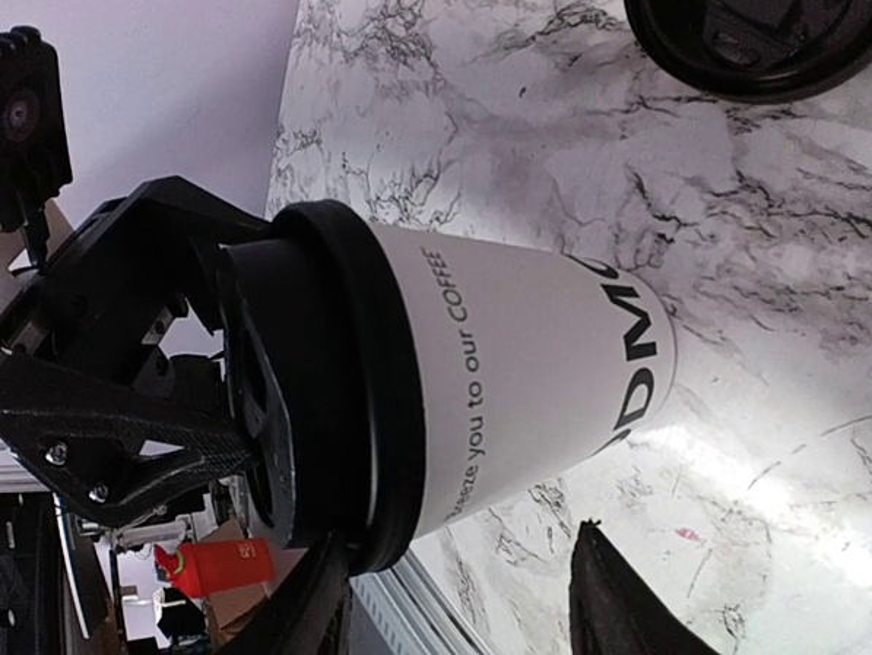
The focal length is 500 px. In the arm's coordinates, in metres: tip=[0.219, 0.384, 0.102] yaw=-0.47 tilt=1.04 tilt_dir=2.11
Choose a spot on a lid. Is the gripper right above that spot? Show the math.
Lid: pixel (751, 27)
Going straight down, the gripper lands at: (691, 460)
Gap right in the picture ≈ 0.034 m
Gap up in the picture ≈ 0.133 m
Picture right, in the arm's axes = (cos(yaw), sin(yaw)) = (cos(-0.47), sin(-0.47)) = (0.892, -0.453)
Picture up, in the arm's axes = (-sin(yaw), cos(yaw)) = (0.453, 0.892)
Move = gap right × picture right + gap up × picture up = 0.034 × (0.892, -0.453) + 0.133 × (0.453, 0.892) = (0.091, 0.103) m
New position = tip + move = (0.219, 0.384) + (0.091, 0.103) = (0.310, 0.487) m
Length of the move = √(0.091² + 0.103²) = 0.137 m
Lined up (within 0.02 m)? 0.137 ≥ 0.02, so no
